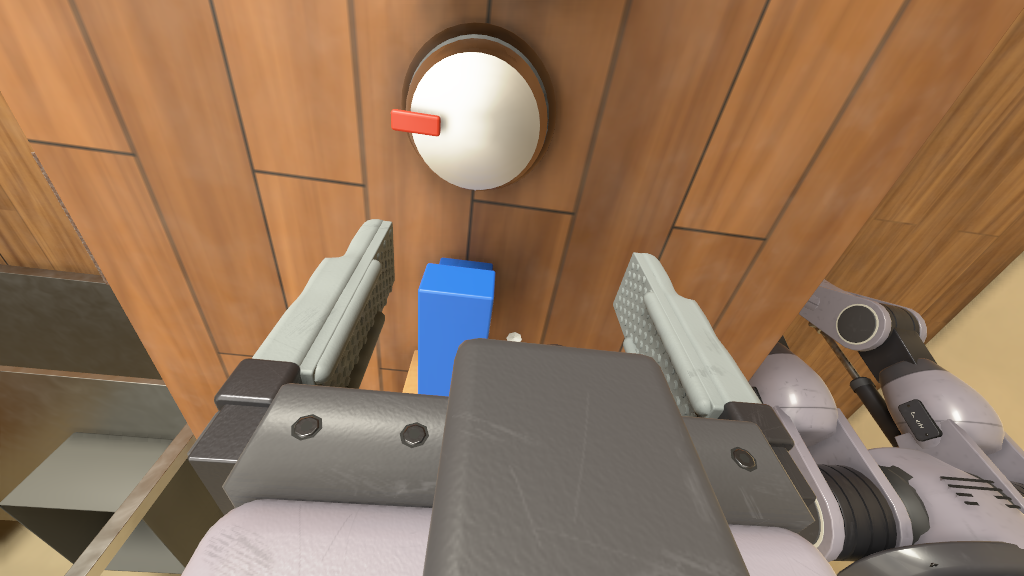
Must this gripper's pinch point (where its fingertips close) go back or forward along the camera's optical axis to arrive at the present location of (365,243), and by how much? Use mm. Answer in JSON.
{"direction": "back", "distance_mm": 29}

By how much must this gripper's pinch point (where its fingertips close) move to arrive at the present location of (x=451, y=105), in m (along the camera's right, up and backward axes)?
(-0.038, 0.105, -0.080)

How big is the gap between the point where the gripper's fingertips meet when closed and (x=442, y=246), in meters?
0.208

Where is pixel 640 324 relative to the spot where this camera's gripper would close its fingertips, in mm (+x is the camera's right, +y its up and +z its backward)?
(47, -22, 19)

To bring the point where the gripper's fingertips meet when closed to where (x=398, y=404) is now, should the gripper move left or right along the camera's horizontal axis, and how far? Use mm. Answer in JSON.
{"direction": "left", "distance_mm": 21}

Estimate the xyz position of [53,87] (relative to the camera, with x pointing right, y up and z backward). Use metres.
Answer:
(-0.334, 0.146, -0.278)

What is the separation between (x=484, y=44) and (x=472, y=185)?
8.5 centimetres

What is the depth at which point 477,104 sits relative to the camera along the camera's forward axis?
0.778ft

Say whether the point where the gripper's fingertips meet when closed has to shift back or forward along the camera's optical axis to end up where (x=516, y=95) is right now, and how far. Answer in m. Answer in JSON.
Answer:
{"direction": "forward", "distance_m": 0.079}

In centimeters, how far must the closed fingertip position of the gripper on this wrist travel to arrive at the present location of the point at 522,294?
22.8

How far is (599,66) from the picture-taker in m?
0.270

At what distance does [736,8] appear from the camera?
0.825 feet

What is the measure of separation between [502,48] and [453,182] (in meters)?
0.088

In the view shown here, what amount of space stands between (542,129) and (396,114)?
93 millimetres

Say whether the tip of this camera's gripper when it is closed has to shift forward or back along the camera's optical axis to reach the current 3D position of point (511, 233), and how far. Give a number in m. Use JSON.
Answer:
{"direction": "forward", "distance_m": 0.188}

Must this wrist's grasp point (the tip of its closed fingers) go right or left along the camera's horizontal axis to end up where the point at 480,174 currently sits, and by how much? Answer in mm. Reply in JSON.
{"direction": "left", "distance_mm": 22}

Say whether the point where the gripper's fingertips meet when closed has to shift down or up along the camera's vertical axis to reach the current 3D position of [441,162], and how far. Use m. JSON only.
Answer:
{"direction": "up", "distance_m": 0.076}

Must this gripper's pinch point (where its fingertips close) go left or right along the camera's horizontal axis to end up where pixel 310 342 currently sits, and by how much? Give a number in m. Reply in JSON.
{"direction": "left", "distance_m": 0.048}

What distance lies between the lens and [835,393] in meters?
1.599

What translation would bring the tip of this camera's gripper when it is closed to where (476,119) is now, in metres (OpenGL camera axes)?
(-0.022, 0.098, -0.084)
